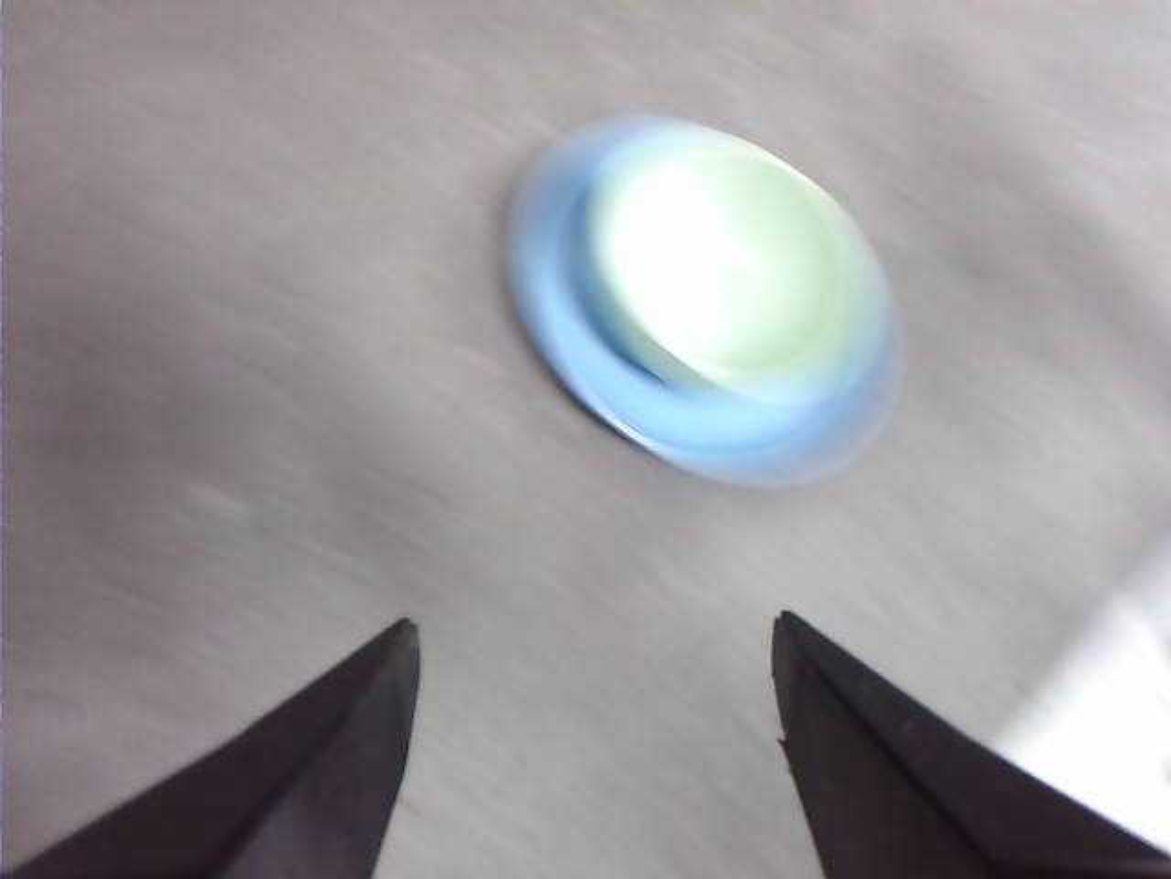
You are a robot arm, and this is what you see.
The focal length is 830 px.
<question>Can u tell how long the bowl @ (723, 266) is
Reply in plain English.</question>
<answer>The maximum extent of the bowl @ (723, 266) is roughly 23.1 cm.</answer>
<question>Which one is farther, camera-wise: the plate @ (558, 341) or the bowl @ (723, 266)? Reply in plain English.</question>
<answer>Depth comparison of the plate @ (558, 341) and the bowl @ (723, 266): the farther is the bowl.</answer>
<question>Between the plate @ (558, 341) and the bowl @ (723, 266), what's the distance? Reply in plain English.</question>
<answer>The plate @ (558, 341) and the bowl @ (723, 266) are 11.9 cm apart.</answer>
